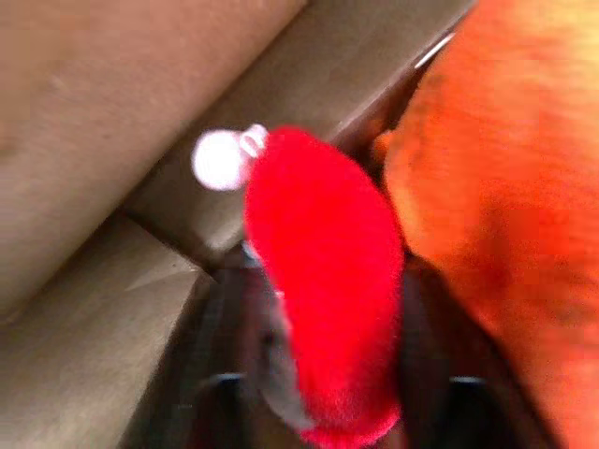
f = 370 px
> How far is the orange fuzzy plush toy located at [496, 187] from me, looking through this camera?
2.9 inches
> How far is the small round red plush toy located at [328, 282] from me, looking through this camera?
3.1 inches
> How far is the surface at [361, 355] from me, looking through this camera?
2.9 inches
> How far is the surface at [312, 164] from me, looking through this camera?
3.5 inches
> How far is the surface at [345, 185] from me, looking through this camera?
3.4 inches
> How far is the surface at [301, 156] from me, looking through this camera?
3.6 inches
